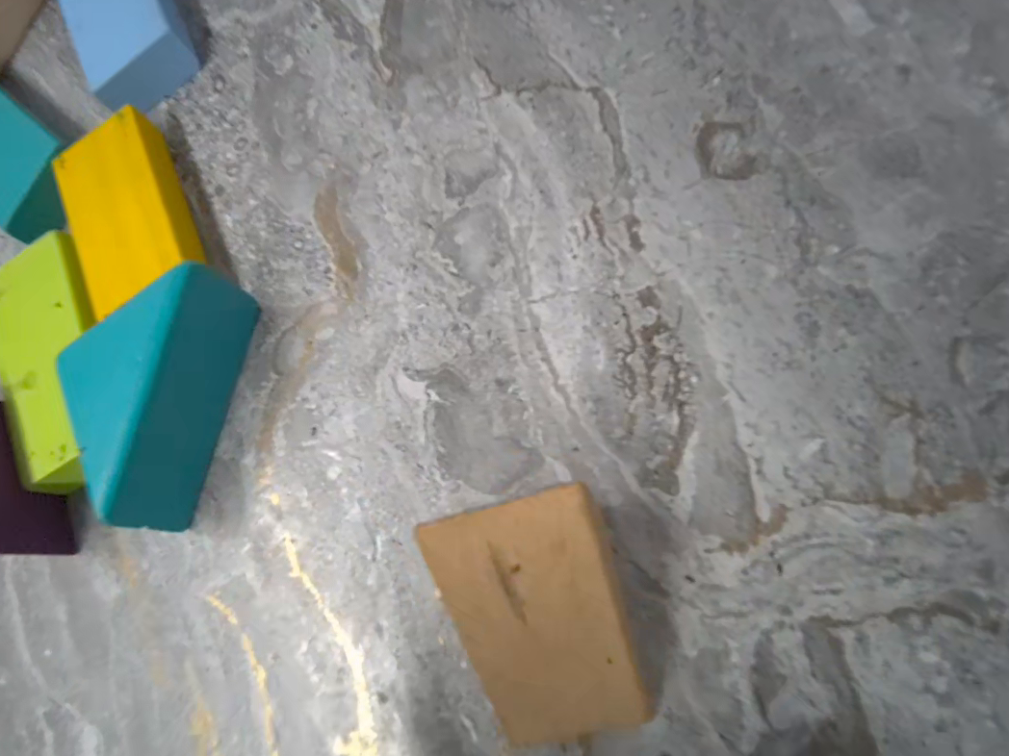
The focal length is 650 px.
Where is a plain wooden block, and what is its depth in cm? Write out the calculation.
Location: (519, 559)
Edges: (463, 643), (622, 599)
Span in the image = sqrt((622 - 463)^2 + (643 - 599)^2) = 165 px
Physical span ≈ 3.0 cm
Depth = focal length * physical span / span in the image = 650 * 3.0 / 165 = 11.8 cm
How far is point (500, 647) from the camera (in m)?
0.120
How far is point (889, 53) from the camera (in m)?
0.132
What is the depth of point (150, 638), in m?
0.161
